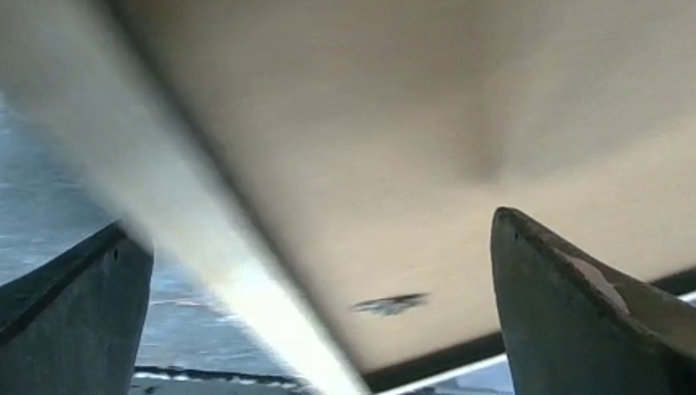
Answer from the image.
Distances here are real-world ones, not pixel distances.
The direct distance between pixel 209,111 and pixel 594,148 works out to 9.7 centimetres.
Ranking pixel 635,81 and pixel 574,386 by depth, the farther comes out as pixel 635,81.
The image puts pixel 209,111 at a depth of 11.1 centimetres.
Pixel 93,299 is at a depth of 11.1 centimetres.
